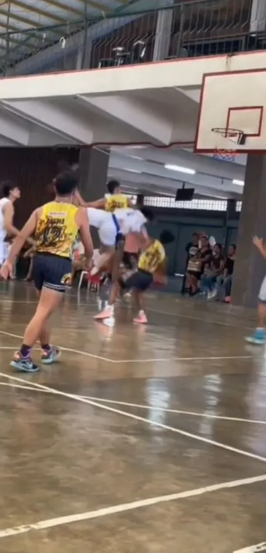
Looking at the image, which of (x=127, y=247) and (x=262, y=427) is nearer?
(x=262, y=427)

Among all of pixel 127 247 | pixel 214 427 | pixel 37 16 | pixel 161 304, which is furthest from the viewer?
pixel 37 16

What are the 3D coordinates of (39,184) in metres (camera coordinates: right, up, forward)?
(-2.56, 2.52, 20.12)

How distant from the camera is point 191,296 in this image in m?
20.1

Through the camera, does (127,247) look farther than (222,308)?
No

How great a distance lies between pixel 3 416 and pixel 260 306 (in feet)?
18.4

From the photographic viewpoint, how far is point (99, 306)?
1245cm

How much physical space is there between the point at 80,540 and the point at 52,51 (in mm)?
19108

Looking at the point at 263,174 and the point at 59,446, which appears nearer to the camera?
the point at 59,446

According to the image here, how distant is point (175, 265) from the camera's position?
35031 millimetres

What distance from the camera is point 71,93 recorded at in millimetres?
14867

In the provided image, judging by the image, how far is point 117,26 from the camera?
1969 cm

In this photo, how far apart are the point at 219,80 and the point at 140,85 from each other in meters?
1.97

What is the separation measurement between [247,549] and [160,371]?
388 centimetres

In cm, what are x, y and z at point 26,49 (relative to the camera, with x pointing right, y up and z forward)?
(-301, 644, 2092)

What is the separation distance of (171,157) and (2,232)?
12158 mm

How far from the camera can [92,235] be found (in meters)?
18.6

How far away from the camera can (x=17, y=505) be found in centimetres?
306

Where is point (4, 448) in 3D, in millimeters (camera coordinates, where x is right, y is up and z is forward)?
(-669, -900, 3852)

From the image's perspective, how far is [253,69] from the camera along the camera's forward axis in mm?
11812

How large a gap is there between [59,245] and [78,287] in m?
11.7

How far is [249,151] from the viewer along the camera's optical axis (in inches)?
464

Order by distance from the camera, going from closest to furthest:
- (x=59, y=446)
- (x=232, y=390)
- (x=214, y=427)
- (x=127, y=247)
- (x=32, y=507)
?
(x=32, y=507), (x=59, y=446), (x=214, y=427), (x=232, y=390), (x=127, y=247)
